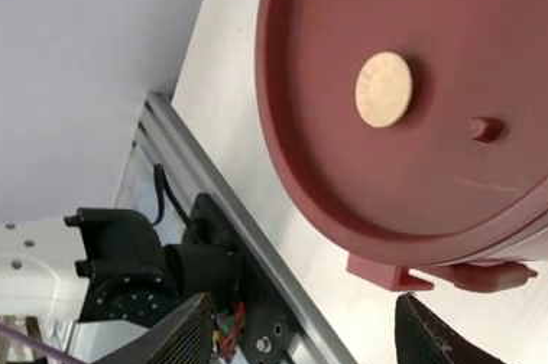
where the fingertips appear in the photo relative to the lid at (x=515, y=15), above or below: below
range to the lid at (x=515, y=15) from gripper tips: 8.7 cm
